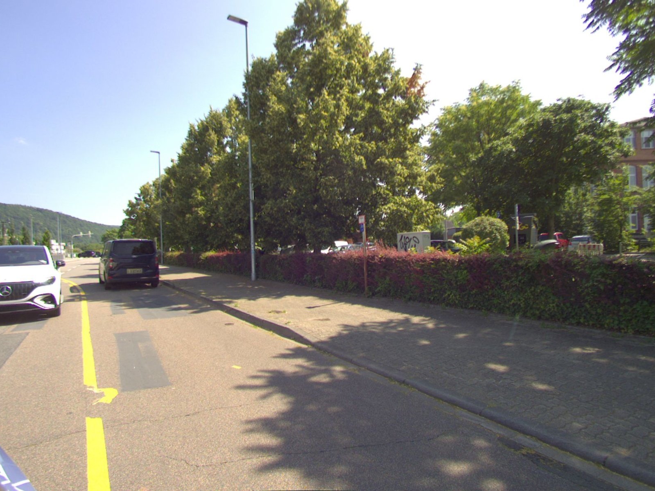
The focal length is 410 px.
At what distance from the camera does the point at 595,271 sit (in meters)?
6.08

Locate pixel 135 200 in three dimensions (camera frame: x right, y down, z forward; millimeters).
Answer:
(-24820, -5624, 51716)

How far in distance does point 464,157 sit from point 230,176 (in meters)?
13.9

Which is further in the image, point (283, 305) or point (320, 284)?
point (320, 284)

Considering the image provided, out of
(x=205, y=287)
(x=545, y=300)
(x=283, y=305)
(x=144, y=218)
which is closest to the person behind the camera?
(x=545, y=300)

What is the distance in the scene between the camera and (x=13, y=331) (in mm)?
7536

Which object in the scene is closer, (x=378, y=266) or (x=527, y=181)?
(x=378, y=266)

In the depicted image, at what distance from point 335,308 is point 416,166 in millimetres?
10075

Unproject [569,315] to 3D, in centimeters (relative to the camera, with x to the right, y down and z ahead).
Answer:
(372, 105, 645)

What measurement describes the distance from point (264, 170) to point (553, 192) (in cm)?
1575

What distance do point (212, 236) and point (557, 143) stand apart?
761 inches

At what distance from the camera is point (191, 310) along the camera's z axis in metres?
10.3

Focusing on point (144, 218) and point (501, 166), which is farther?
point (144, 218)

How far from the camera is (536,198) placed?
21.3 metres

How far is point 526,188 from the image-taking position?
68.6ft

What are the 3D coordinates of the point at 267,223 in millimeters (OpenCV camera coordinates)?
(-2345, -829, 15780)

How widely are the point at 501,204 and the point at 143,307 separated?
1752 cm

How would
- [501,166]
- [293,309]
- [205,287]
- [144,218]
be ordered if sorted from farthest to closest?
[144,218] → [501,166] → [205,287] → [293,309]

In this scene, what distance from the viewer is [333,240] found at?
1376cm

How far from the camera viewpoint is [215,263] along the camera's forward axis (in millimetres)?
21409

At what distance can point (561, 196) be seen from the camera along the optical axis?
22005 mm

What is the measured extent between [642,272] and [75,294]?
618 inches

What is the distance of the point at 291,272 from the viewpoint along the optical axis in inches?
546
